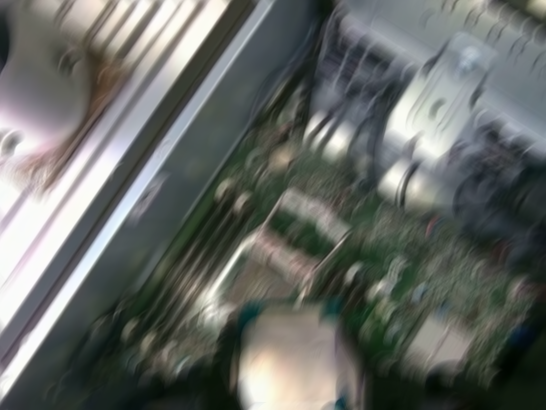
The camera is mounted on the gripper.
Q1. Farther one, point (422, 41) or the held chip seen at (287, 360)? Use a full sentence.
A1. Of point (422, 41) and the held chip seen at (287, 360), the one with the larger depth is point (422, 41).

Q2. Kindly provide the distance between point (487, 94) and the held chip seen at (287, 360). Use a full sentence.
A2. The 3D distance between point (487, 94) and the held chip seen at (287, 360) comes to 22cm.

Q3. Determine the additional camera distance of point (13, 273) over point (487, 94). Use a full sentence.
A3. The distance from the camera to point (13, 273) exceeds that to point (487, 94) by 10cm.

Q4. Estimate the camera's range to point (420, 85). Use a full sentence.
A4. Along the camera's viewing axis, point (420, 85) is 24cm out.

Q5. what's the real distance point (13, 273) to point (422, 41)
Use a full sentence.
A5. The distance of point (13, 273) from point (422, 41) is about 42cm.

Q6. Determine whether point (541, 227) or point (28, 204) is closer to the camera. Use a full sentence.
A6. Depth-wise, of point (541, 227) and point (28, 204), the nearer is point (541, 227).

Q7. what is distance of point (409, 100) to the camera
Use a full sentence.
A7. In camera coordinates, point (409, 100) has a depth of 23cm.

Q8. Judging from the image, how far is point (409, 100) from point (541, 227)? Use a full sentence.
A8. The straight-line distance between point (409, 100) and point (541, 227) is 13cm.

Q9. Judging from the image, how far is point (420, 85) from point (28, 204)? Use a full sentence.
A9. The distance from point (420, 85) to point (28, 204) is 38cm.

